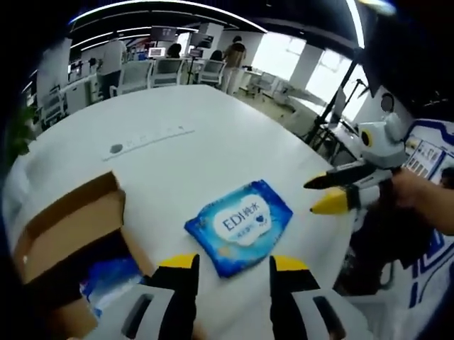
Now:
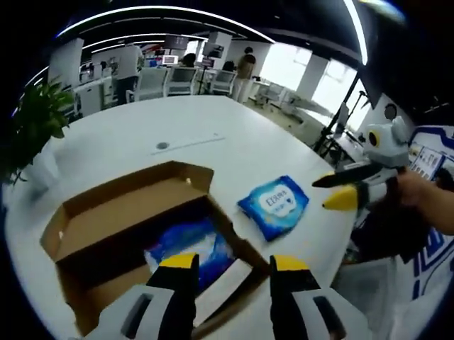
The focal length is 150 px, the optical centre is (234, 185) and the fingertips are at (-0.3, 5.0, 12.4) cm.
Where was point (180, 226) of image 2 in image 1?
[104, 262]
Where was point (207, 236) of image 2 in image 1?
[131, 278]
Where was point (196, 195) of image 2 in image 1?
[112, 228]
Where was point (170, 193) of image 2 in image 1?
[97, 219]
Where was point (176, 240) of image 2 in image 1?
[103, 277]
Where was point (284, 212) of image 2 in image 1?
[251, 238]
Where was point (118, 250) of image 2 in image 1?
[60, 281]
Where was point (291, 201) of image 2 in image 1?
[263, 220]
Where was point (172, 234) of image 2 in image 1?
[98, 270]
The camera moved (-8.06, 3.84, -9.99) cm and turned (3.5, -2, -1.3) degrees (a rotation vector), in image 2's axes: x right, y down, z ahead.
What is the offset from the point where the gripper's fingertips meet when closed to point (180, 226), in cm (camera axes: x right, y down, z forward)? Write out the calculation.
In image 1: (104, 262)
Lens distortion: too large to triangulate
Depth ≈ 21.4 cm
Right of the camera ≈ -8.4 cm
Down from the camera ≈ 6.3 cm
Offset = (right, down, depth) - fingertips = (-8.4, 6.3, 21.4) - (-0.3, 5.0, 12.4) = (-8.1, 1.3, 9.0) cm
Between the fingers? no
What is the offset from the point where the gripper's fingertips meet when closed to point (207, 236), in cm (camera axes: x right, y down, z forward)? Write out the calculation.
In image 1: (131, 278)
Lens distortion: too large to triangulate
Depth ≈ 22.1 cm
Right of the camera ≈ -4.2 cm
Down from the camera ≈ 8.0 cm
Offset = (right, down, depth) - fingertips = (-4.2, 8.0, 22.1) - (-0.3, 5.0, 12.4) = (-3.9, 3.0, 9.7) cm
Between the fingers? no
